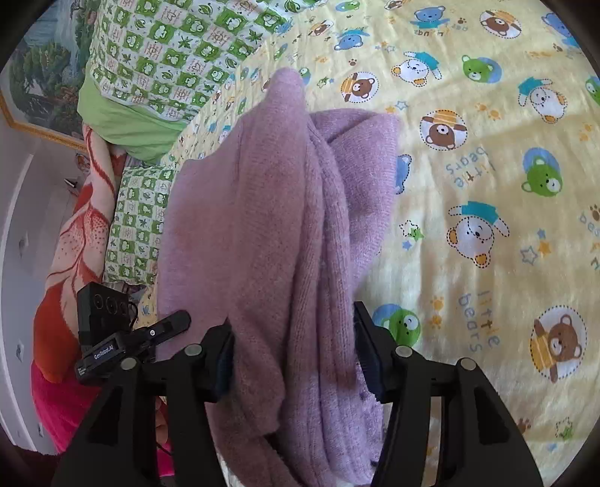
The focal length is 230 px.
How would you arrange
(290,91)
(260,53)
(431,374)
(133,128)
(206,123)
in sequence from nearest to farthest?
1. (431,374)
2. (290,91)
3. (260,53)
4. (206,123)
5. (133,128)

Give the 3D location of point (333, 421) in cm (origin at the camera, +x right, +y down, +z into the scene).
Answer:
(1.4, 6.8, 7.1)

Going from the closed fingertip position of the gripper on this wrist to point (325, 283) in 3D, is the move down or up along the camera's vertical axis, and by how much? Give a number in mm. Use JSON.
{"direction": "up", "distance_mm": 23}

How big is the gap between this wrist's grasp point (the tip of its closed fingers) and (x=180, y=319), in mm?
115

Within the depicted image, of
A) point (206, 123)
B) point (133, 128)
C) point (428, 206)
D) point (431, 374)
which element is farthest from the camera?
point (133, 128)

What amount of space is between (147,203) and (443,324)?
0.637 metres

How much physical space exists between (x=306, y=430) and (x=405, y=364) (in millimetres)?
45

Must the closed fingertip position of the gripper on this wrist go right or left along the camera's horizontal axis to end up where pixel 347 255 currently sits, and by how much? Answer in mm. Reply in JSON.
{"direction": "right", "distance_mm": 19}

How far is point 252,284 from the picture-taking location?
84 mm

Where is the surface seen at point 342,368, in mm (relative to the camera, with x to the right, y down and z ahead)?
(17, 46, 77)

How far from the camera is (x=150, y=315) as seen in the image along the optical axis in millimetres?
513

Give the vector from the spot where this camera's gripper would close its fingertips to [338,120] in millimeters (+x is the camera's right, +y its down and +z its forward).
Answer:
(27, -125, 13)

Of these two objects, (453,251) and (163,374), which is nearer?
(163,374)

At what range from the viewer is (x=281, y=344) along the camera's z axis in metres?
0.080

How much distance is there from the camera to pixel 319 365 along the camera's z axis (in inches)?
3.06

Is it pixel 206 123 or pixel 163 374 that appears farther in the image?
pixel 206 123

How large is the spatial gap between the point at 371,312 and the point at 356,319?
3.3 centimetres

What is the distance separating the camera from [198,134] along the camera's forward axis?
38.5cm

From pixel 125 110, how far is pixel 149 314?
0.536 metres

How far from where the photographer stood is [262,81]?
0.740 feet

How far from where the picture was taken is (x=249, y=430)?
0.070m

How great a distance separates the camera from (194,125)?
408 millimetres

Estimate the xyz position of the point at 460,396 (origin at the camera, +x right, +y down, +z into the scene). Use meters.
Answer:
(0.051, 0.047, 0.047)

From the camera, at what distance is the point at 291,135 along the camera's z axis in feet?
0.285

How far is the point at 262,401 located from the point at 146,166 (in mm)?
761

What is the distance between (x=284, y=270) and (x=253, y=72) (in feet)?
1.009

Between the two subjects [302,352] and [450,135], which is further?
[450,135]
